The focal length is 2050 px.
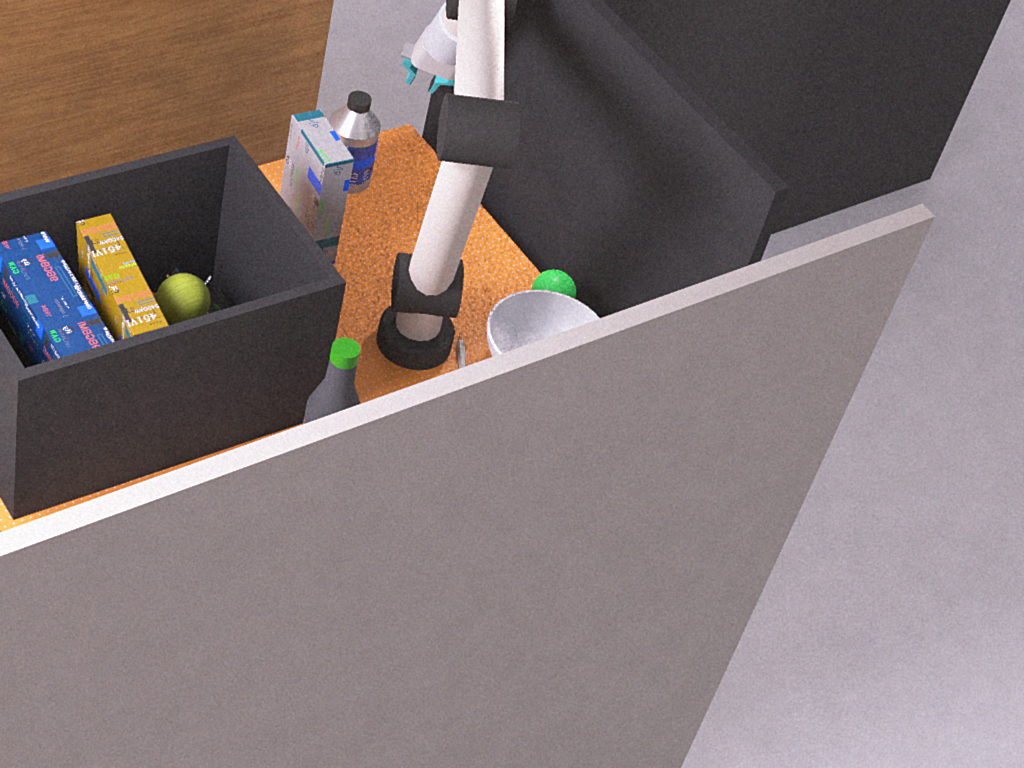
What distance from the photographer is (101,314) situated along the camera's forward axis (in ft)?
7.460

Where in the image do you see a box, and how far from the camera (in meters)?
(115, 280), 2.207 meters

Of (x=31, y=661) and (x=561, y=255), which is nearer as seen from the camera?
(x=31, y=661)

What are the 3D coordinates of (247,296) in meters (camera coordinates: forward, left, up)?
(2.427, 0.313, 0.104)

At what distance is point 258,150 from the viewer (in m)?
3.007

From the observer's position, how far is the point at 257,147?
3.001 meters

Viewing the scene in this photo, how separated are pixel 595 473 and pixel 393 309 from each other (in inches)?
19.72

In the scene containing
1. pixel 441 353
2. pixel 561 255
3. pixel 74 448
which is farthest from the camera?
pixel 561 255

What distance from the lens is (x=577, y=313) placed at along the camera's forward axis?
8.280 ft

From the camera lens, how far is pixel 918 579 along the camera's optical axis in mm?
3516

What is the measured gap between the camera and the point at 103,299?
2.243 metres

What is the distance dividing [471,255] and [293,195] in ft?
0.813

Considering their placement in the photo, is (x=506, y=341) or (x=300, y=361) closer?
(x=300, y=361)

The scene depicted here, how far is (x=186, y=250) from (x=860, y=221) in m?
2.050

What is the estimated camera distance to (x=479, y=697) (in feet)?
7.223

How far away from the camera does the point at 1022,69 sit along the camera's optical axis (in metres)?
4.652

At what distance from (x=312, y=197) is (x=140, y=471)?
42.5 centimetres

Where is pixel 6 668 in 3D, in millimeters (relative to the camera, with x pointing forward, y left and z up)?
(1636, 404, -227)
